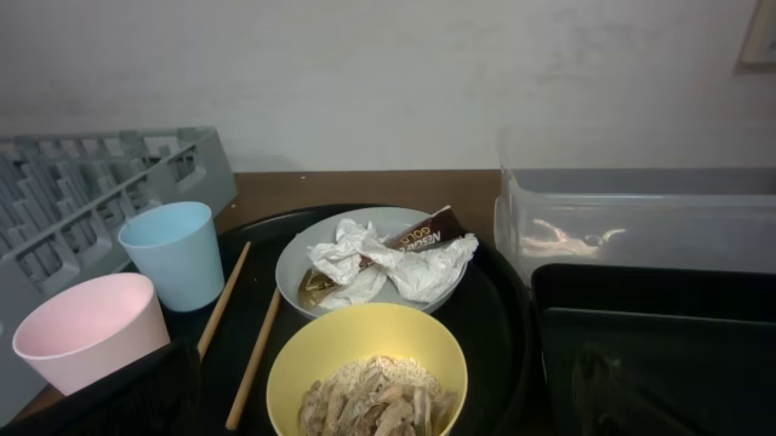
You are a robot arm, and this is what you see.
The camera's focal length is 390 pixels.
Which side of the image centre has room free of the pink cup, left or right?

right

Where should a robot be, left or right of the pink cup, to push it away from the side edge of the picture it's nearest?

left

